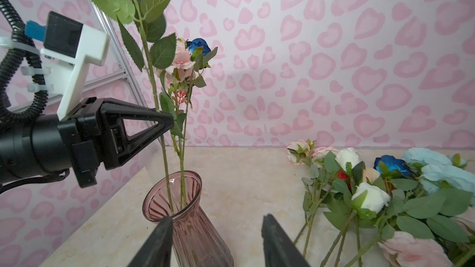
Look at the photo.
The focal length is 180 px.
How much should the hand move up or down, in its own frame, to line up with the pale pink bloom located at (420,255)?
You'd move 0.190 m down.

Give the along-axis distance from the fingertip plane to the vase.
Around 0.116 m to go.

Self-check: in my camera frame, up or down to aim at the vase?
Down, in the camera frame.

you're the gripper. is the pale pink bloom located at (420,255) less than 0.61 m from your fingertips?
Yes

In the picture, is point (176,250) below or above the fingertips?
Point (176,250) appears below the fingertips in the picture.

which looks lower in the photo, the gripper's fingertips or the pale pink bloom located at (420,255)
The pale pink bloom located at (420,255) is lower in the photo.

